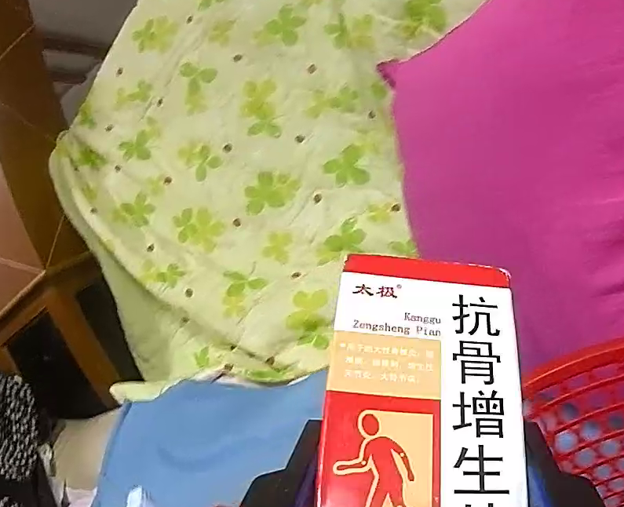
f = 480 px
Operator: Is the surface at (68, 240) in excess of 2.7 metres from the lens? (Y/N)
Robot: N
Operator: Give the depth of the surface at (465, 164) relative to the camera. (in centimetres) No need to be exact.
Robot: 37 centimetres
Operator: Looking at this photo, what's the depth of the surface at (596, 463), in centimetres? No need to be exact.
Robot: 22 centimetres
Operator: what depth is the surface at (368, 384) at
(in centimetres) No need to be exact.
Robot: 10 centimetres
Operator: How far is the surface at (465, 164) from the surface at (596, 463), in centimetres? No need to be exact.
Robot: 24 centimetres
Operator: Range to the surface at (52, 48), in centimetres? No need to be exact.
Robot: 322 centimetres
